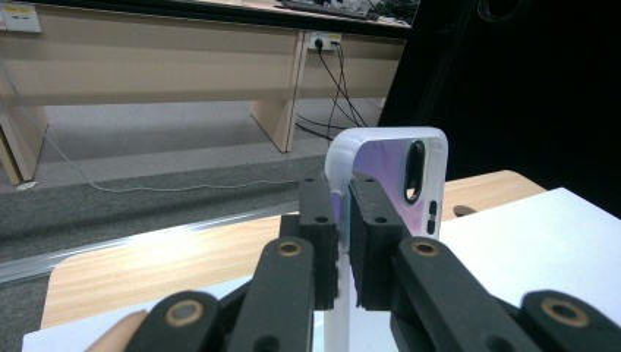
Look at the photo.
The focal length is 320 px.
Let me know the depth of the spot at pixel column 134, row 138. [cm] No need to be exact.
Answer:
170
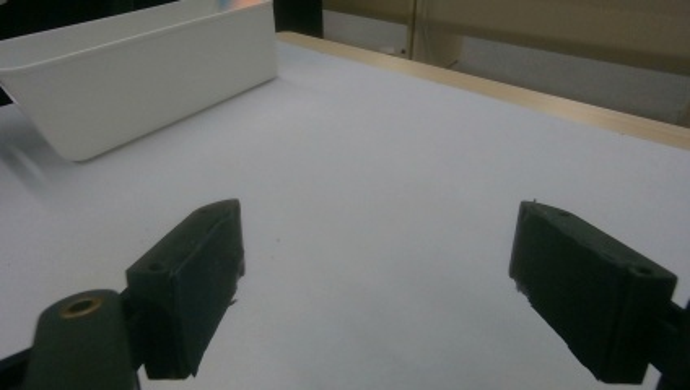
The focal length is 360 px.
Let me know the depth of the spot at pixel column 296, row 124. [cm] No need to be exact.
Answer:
37
